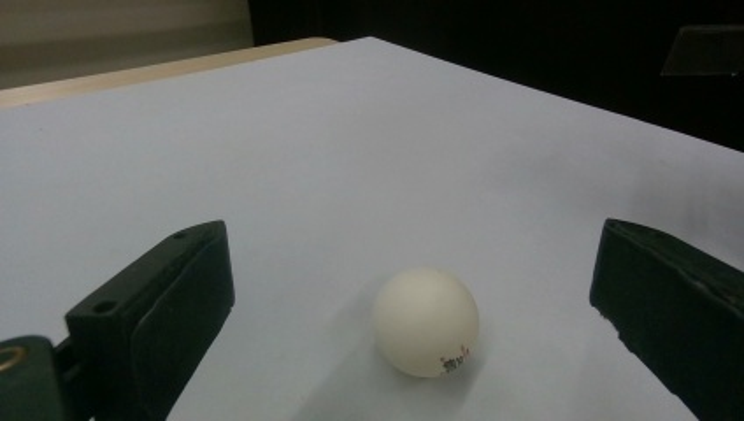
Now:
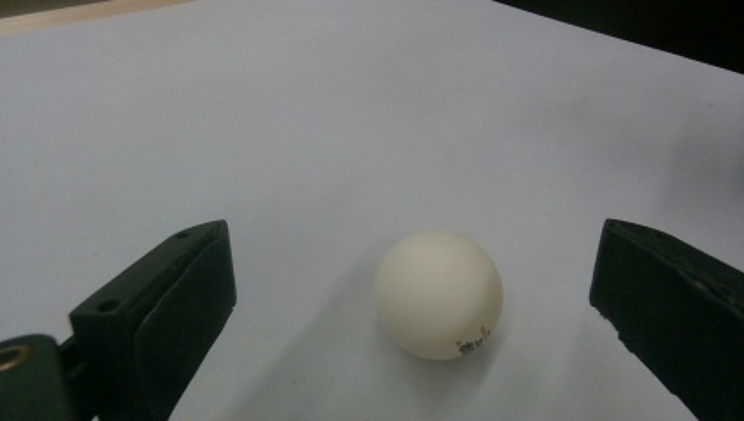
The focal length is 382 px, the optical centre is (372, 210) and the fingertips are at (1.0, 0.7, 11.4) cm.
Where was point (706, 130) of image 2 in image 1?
[659, 183]
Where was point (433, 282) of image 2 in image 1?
[421, 308]
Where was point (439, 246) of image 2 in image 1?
[425, 278]
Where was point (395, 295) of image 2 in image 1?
[389, 319]
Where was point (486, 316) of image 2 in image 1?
[466, 336]
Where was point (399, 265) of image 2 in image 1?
[391, 296]
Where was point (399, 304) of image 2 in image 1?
[392, 326]
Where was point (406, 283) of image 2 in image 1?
[398, 309]
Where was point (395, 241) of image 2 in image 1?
[387, 279]
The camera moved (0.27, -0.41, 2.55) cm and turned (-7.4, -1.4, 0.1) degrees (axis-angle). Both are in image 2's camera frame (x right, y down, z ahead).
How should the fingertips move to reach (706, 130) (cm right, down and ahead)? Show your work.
Same point in image 1: (659, 183)
Lens distortion: small
With the camera's turn undone = (659, 183) rotated by (7.4, 1.4, -0.1) degrees = (679, 131)
Disparity in x = 679 - 706 = -27 px
Pixels from centre = 679 - 372 = 307 px
Depth = (focal length * move right - pixels from centre * move ahead) / disparity = (382 * 0.27 - 307 * 2.55) / (-27) = (103.14 - 782.85) / (-27) = -679.71 / (-27) = 25.2 cm
Right of the camera: about 22.3 cm
Down from the camera: about -5.4 cm
Offset = (right, down, depth) - fingertips = (22.3, -5.4, 25.2) - (1.0, 0.7, 11.4) = (21.3, -6.1, 13.8) cm
Between the fingers? no
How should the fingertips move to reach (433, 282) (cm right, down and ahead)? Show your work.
Same point in image 1: (421, 308)
Lens distortion: small
With the camera's turn undone = (421, 308) rotated by (7.4, 1.4, -0.1) degrees = (429, 257)
Disparity in y = 257 - 282 = -25 px
Pixels from centre = 257 - 210 = 47 px
Depth = (focal length * move down - pixels from centre * move ahead) / disparity = (382 * (-0.41) - 47 * 2.55) / (-25) = (-156.62 - 119.85) / (-25) = -276.47 / (-25) = 11.1 cm
Right of the camera = (x - centre x) * depth / focal length = (433 - 372) * 11.1 / 382 = 1.8 cm
Down from the camera = (y - centre y) * depth / focal length = (282 - 210) * 11.1 / 382 = 2.1 cm
Offset = (right, down, depth) - fingertips = (1.8, 2.1, 11.1) - (1.0, 0.7, 11.4) = (0.8, 1.4, -0.3) cm
Between the fingers? maybe
